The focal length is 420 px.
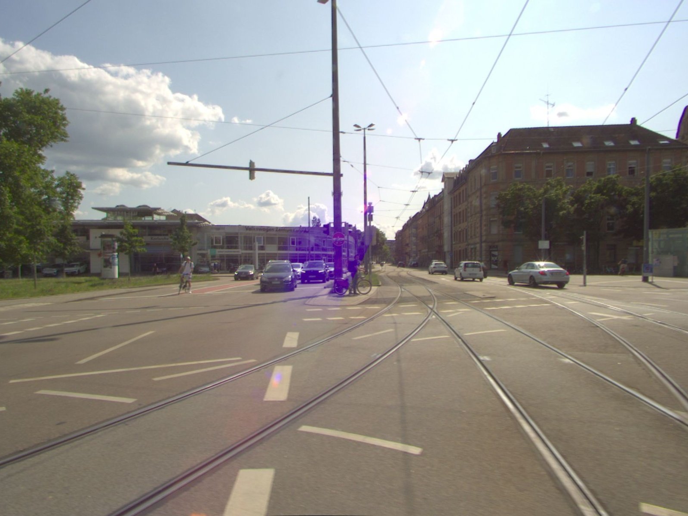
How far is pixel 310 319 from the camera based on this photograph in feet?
35.8

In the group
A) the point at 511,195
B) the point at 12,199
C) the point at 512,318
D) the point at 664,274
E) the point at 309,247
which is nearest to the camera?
the point at 512,318

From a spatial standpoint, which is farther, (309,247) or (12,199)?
(309,247)

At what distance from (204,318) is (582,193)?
5023 centimetres

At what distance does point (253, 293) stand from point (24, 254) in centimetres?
3181

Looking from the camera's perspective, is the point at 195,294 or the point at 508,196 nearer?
the point at 195,294

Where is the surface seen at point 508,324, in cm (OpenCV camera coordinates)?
(396, 156, 1045)

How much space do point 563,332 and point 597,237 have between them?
48.1 metres

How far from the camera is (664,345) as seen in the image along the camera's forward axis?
7.93 meters

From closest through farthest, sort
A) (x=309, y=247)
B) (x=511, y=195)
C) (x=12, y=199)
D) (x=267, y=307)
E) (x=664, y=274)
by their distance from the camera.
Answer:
(x=267, y=307), (x=12, y=199), (x=664, y=274), (x=511, y=195), (x=309, y=247)

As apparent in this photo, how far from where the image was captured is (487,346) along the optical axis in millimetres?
7700

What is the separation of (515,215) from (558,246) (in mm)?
8991

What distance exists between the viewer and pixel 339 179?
19.5m

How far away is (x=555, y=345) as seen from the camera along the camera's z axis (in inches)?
312

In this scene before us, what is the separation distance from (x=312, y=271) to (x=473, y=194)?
4594 cm

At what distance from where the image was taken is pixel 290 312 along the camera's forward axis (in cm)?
1212

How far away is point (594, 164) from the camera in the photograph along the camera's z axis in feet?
192

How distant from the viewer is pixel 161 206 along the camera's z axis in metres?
66.9

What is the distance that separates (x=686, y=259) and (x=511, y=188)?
17.1 meters

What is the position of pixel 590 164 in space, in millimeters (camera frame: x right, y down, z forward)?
(32588, -11915, 58575)

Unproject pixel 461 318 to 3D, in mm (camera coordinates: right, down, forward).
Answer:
(3056, 1529, 11290)

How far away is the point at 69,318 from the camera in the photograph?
11456mm

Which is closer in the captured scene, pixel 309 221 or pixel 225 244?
pixel 225 244
